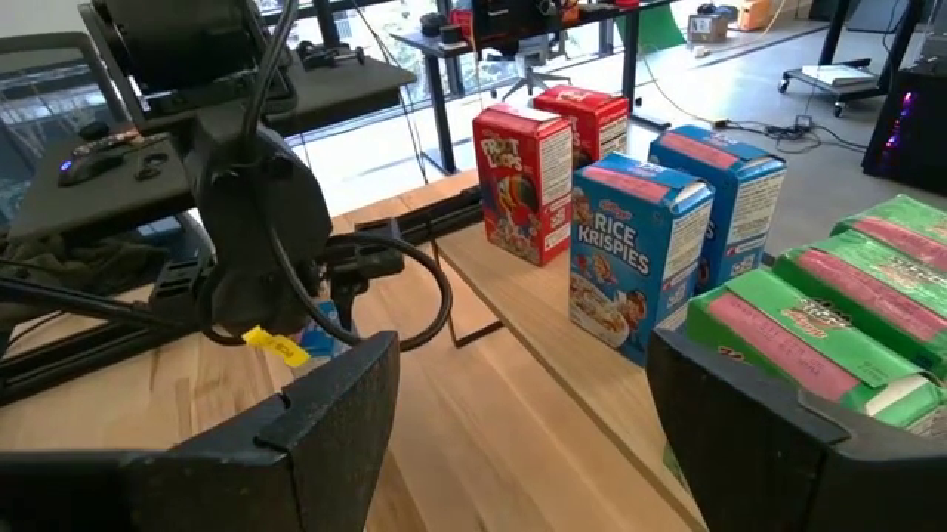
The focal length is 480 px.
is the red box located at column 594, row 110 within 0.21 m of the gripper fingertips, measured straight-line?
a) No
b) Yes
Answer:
a)
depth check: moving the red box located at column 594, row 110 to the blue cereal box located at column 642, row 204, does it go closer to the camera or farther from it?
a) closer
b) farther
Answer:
a)
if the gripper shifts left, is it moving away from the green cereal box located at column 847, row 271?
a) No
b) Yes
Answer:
b)
